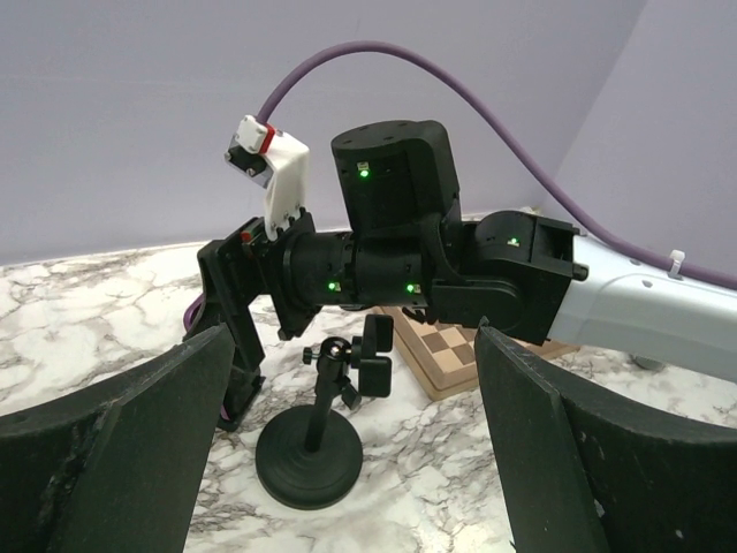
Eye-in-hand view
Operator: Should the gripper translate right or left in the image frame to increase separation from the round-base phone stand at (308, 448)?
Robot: right
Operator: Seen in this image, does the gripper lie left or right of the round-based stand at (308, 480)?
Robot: right
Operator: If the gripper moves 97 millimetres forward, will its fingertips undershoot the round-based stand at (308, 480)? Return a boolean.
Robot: false
